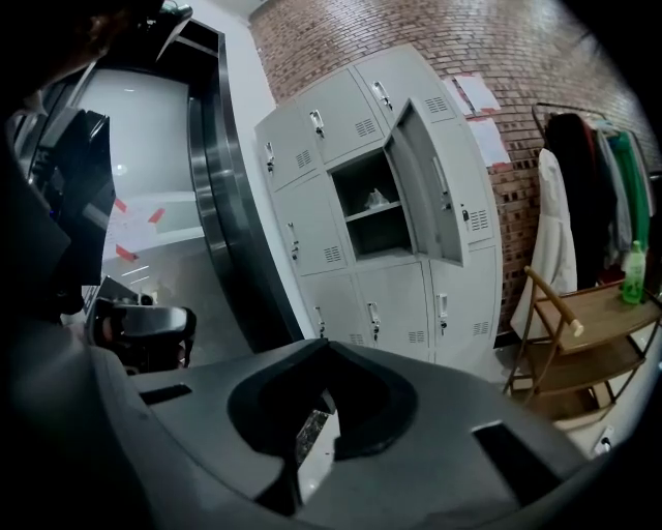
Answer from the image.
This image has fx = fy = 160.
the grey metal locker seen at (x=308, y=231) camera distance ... 72 cm.
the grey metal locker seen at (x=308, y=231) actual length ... 43 cm.
